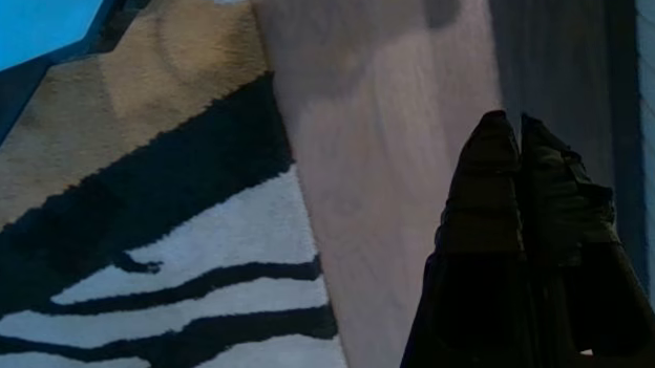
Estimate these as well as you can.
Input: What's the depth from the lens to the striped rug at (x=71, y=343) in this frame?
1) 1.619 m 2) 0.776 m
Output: 2
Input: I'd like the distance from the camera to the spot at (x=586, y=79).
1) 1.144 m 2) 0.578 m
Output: 2
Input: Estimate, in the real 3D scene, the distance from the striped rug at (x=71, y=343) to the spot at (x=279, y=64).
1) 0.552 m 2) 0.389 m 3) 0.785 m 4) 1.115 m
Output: 2
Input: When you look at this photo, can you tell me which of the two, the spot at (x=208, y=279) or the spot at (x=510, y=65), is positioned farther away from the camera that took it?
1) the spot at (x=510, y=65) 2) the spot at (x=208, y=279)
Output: 2
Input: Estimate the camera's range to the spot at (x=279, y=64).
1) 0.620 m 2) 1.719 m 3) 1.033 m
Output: 1
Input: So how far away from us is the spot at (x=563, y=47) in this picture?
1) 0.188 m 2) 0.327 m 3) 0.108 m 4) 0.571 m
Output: 4
